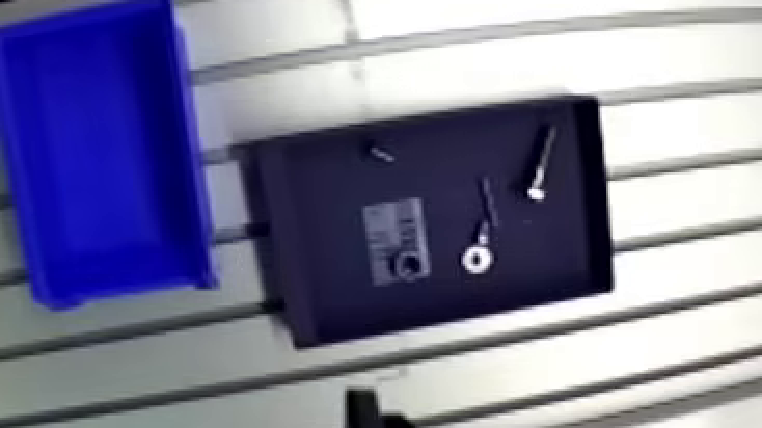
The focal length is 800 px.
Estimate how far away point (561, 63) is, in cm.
46.7
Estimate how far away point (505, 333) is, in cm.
52.2
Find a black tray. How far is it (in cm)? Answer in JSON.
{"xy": [349, 177], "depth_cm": 47.9}
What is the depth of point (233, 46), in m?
0.459
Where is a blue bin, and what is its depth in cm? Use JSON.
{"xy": [88, 65], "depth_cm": 45.6}
